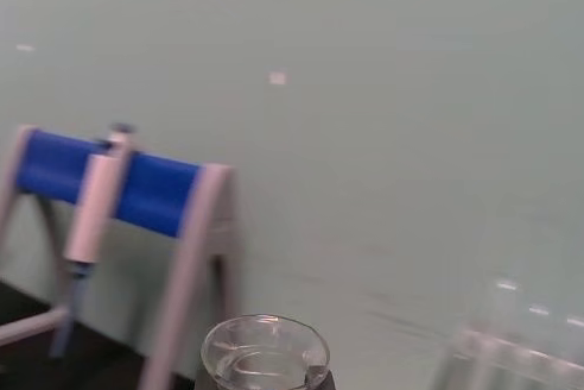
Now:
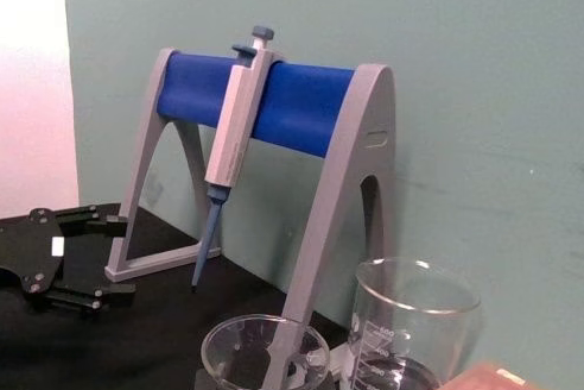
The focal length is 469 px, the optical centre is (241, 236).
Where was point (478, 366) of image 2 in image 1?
out of view
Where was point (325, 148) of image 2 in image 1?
[180, 229]
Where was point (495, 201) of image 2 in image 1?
[315, 271]
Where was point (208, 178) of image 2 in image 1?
[71, 254]
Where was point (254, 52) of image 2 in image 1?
[116, 145]
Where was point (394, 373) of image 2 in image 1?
out of view
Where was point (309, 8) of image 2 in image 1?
[162, 104]
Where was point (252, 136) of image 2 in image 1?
[114, 216]
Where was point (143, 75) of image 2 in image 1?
out of view
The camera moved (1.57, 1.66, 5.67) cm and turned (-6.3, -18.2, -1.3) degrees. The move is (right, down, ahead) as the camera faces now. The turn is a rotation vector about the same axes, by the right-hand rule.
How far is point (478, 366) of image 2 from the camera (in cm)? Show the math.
In image 1: out of view, so can't triangulate
Estimated depth ≈ 37.5 cm
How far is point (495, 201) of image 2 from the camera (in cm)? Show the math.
In image 1: (315, 271)
Lens distortion: small
Corrected for the turn = (315, 271) rotated by (6.3, 18.2, 1.3) degrees = (481, 224)
Parallax in y = 224 − 201 = 23 px
Pixels from centre = 224 − 236 = -12 px
Depth = (focal length × move down − pixels from centre × move ahead) / parallax = (469 × 1.66 − (-12) × 5.67) / 23 = (778.54 − (-68.04)) / 23 = 846.58 / 23 = 36.8 cm
